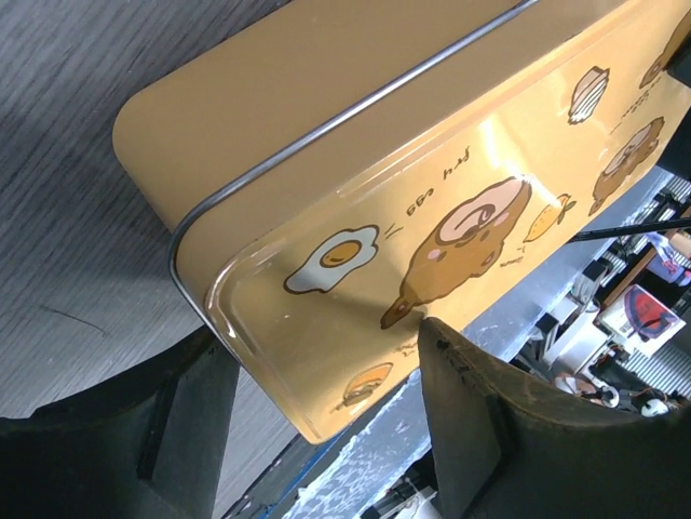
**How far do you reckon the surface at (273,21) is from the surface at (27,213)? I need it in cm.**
7 centimetres

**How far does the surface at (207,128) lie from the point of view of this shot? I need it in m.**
0.09 metres

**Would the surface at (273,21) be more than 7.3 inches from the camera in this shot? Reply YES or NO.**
NO

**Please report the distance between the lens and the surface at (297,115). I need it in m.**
0.09 metres

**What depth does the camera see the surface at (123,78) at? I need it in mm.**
94 millimetres

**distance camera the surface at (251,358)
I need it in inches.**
4 inches

